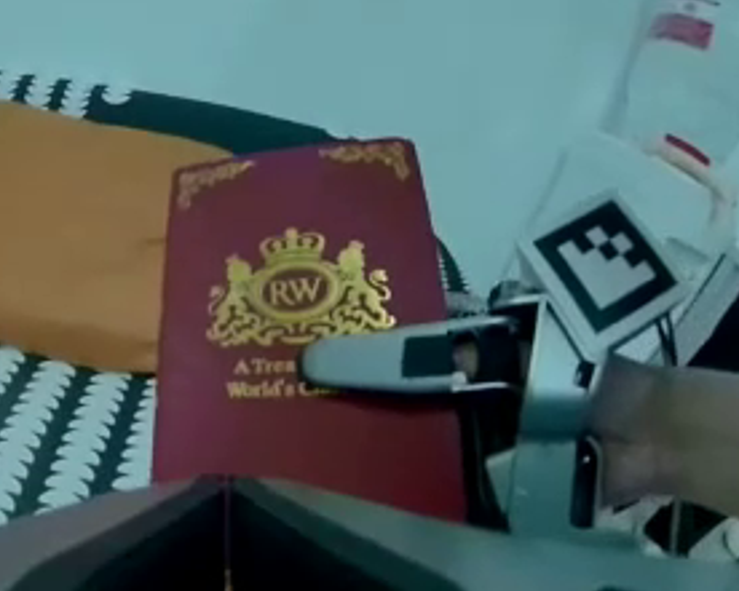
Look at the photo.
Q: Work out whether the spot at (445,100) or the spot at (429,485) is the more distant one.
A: spot at (445,100)
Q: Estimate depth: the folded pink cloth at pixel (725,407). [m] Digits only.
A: can't see any folded pink cloth
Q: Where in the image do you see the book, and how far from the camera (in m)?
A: (298,335), 0.204 m
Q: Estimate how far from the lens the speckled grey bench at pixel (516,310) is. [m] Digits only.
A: speckled grey bench not found
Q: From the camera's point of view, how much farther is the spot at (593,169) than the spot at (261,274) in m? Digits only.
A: 0.589
